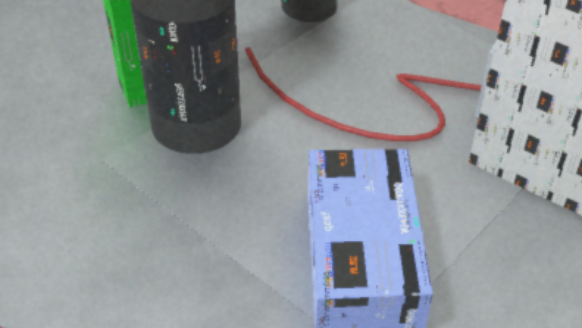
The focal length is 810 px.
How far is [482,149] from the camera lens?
0.780m

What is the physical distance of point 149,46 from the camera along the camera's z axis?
73.0 cm

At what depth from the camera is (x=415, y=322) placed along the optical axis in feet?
2.141

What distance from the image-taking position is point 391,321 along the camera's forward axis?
2.131 ft

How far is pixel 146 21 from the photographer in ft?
2.328

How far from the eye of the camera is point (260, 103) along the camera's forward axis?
862mm

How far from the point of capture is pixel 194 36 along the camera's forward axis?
2.332 ft

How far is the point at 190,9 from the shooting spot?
691mm
